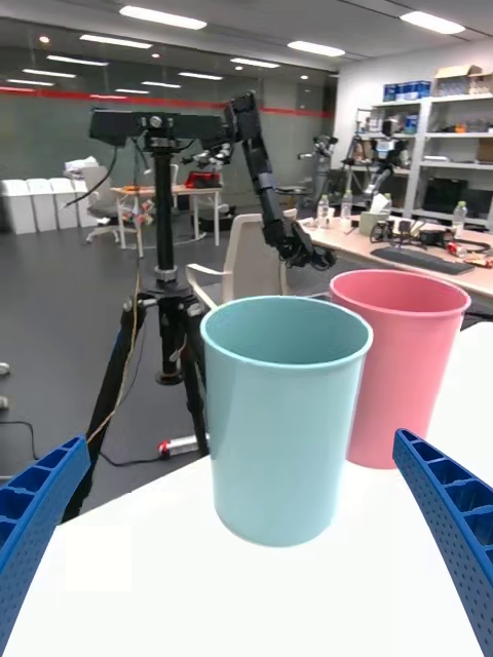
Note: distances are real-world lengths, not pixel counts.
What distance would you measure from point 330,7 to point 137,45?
3021mm

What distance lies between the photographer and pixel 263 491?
1.257 feet

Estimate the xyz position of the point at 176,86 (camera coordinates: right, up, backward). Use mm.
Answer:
(-1144, 4079, -6680)

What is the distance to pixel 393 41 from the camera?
6137mm

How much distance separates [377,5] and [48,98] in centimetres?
459.5

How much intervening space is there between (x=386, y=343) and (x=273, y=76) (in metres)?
8.21

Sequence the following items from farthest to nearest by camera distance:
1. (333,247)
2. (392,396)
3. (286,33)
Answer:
(286,33) → (333,247) → (392,396)

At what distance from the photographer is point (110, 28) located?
568.7 cm

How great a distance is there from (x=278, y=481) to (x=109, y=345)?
2.51m

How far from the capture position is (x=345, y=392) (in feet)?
1.15

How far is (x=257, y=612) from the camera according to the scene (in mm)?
358

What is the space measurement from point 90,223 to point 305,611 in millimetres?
6618

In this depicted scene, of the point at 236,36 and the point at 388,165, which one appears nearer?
the point at 388,165

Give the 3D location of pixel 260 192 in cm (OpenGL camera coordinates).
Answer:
(2.8, 24.1, -70.2)

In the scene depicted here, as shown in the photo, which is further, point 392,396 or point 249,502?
point 392,396

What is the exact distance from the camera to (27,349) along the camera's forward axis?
2.62m

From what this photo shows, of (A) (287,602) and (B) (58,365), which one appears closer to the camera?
(A) (287,602)

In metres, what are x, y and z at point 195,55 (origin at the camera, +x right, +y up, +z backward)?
(-0.816, 4.589, -6.663)

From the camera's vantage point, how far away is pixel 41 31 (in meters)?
5.54

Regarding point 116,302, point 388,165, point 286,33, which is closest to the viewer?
point 116,302

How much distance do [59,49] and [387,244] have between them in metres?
6.09

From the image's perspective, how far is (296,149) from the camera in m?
7.73

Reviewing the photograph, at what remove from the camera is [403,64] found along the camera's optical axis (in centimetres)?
668.5
